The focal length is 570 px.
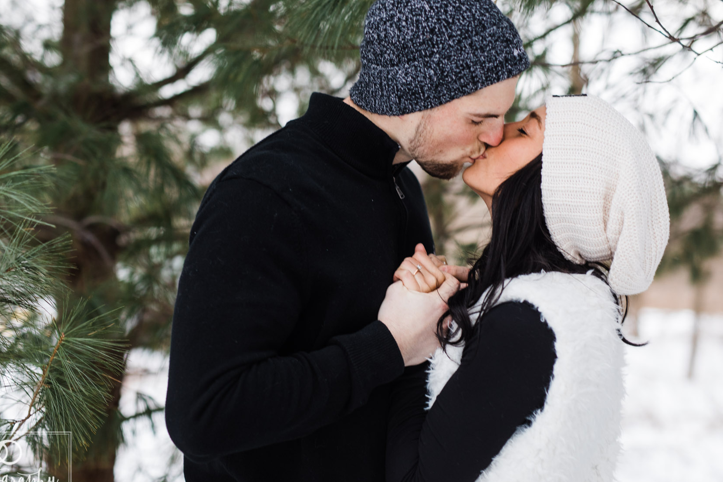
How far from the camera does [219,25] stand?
6.46 ft

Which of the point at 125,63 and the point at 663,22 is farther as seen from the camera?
the point at 125,63

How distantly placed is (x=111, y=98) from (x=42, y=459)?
5.37ft

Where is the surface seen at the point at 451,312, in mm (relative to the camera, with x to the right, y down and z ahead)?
(162, 130, 1044)

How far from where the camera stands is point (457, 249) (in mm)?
2123

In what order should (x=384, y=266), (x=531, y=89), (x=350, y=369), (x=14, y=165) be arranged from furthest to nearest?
(x=531, y=89) → (x=14, y=165) → (x=384, y=266) → (x=350, y=369)

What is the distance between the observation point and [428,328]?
1006 millimetres

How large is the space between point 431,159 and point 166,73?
1.65 m

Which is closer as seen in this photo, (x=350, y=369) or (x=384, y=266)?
(x=350, y=369)

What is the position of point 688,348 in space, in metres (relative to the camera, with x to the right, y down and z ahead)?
(4.35, 1.43, 7.80)

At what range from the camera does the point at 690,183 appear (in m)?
2.30

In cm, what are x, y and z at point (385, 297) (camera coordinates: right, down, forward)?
(4, 10, 104)

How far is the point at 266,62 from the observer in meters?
1.89

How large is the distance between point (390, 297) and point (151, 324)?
1.61 meters

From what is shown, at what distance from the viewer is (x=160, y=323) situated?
2290 millimetres

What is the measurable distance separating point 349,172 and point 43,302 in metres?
0.61

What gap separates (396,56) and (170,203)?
4.64 feet

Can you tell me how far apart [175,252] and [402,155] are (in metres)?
1.36

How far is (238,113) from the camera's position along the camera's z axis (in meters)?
2.41

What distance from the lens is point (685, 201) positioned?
2.38 metres

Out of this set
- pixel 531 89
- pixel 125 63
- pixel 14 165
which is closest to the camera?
pixel 14 165

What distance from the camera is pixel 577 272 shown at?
3.47ft
